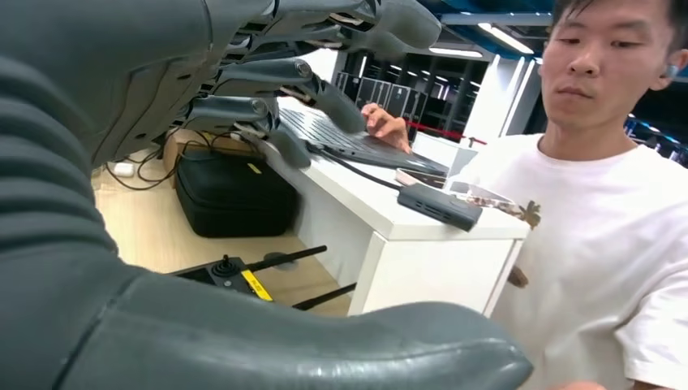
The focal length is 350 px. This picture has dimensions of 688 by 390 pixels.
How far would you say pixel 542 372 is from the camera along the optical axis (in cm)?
56.3

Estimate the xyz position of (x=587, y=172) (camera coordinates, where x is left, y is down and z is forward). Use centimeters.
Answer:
(-37.8, -4.0, 54.0)

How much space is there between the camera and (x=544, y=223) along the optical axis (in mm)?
568

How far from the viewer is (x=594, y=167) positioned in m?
0.537

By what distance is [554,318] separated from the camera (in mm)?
551

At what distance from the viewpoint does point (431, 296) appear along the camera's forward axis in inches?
12.78

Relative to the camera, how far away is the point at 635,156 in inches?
20.51

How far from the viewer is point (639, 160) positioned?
51.7 centimetres

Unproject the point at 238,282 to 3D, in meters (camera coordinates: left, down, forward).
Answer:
(0.139, 0.109, 0.453)

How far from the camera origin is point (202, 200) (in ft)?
2.089

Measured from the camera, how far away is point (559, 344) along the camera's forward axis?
1.794 feet
